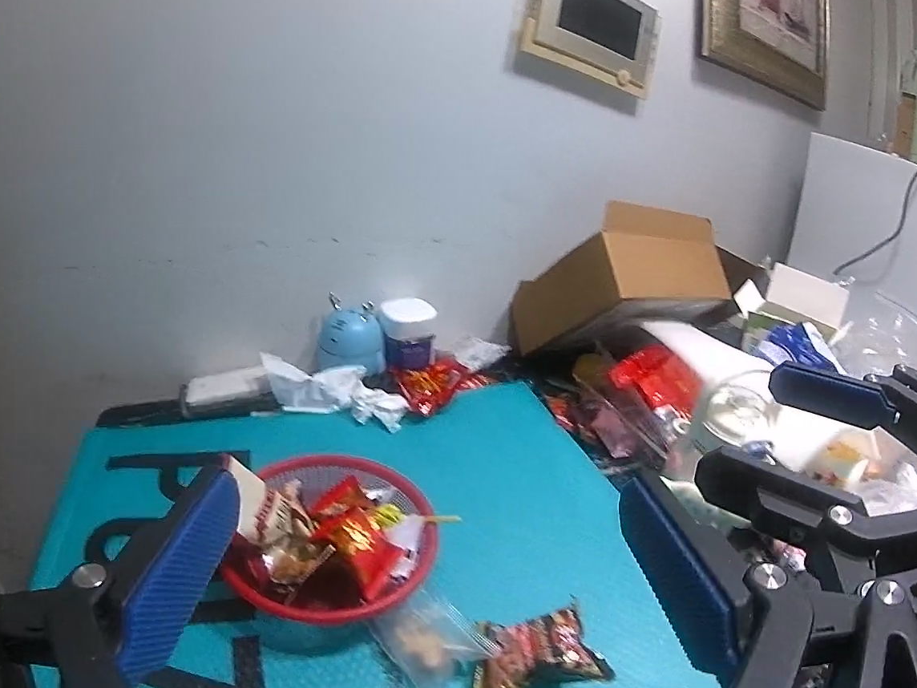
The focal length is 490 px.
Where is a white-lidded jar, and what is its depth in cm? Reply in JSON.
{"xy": [407, 321], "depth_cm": 62.3}
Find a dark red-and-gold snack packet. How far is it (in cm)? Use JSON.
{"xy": [545, 647], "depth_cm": 27.8}
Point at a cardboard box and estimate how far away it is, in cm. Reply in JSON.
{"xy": [652, 260], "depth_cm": 56.1}
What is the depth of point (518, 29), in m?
0.561
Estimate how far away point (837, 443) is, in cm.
41.1
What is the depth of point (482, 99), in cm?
59.3
